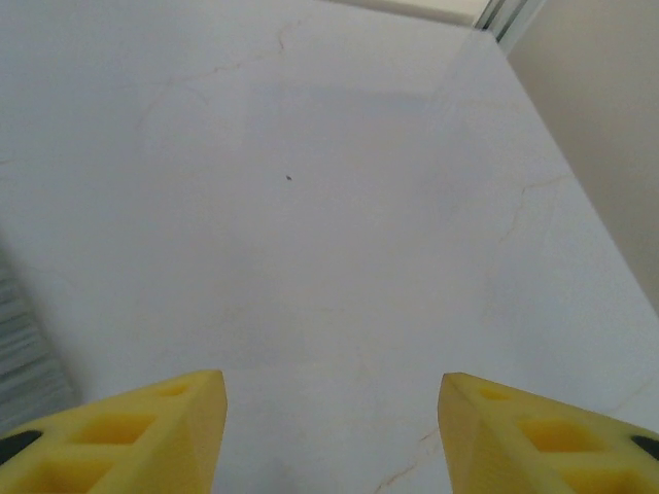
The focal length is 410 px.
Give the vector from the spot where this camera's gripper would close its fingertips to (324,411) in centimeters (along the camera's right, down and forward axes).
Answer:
(-0.3, 4.4, 9.6)

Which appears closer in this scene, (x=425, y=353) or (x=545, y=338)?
(x=425, y=353)

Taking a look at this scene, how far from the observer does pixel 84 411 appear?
7.1cm

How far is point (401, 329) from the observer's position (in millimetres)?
223

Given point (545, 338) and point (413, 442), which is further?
point (545, 338)

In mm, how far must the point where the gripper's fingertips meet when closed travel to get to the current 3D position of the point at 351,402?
111

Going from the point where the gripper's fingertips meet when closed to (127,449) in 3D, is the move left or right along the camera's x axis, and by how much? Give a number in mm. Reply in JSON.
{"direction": "left", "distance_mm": 32}

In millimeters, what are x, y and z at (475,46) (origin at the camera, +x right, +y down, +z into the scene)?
(154, -208, 417)

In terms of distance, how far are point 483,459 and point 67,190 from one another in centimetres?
22.6

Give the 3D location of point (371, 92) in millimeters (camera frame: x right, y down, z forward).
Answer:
(35, -126, 328)

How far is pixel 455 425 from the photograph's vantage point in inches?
3.35

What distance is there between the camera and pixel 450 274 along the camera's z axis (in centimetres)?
25.4

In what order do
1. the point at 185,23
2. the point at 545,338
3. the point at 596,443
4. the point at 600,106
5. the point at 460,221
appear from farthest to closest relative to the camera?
the point at 600,106 > the point at 185,23 > the point at 460,221 > the point at 545,338 > the point at 596,443

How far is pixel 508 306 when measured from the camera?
9.96 inches

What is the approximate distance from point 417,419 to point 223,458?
0.094 meters

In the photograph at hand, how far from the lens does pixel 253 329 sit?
0.659 feet

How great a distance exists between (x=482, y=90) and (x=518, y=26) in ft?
0.451

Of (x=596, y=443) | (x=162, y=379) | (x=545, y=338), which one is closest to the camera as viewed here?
(x=596, y=443)

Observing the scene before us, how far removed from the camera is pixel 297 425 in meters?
0.183

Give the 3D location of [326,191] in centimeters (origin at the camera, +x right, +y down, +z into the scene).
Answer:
(0.0, -3.5, 26.0)

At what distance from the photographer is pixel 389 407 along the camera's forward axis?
20.0 centimetres

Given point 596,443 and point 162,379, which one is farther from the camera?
point 162,379

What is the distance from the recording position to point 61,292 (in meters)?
0.185

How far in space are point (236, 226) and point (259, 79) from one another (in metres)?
0.132

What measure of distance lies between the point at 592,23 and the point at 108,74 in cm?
41.8

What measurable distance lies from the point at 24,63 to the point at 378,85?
246 mm

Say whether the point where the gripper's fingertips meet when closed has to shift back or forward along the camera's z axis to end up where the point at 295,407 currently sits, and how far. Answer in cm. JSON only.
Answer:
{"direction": "forward", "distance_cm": 9.3}
